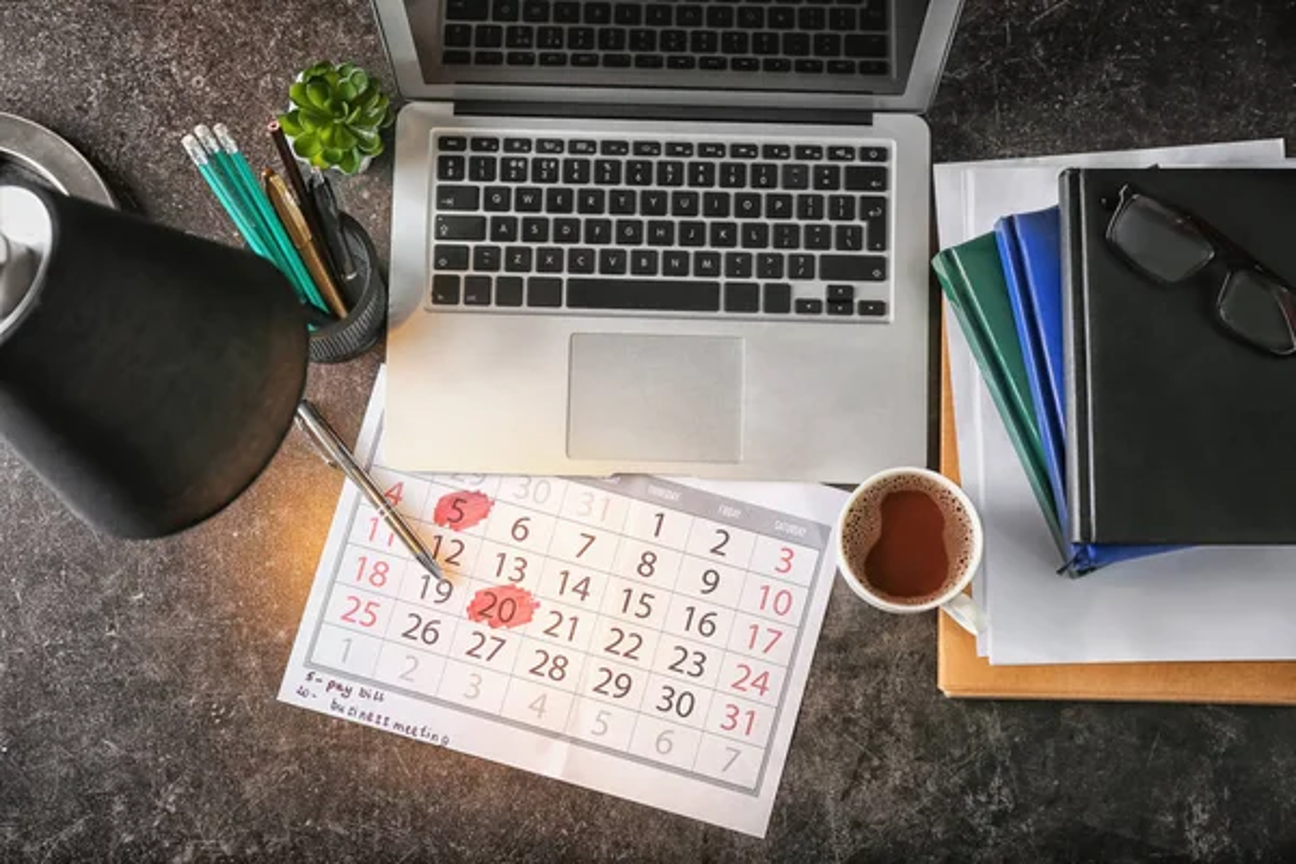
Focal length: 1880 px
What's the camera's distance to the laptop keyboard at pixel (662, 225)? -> Around 1.137 m.
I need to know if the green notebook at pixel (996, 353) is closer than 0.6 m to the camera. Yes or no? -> No
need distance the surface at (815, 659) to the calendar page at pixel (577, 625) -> I get 0.144 m.
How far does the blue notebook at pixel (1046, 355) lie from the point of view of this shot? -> I'd estimate 1.062 m.
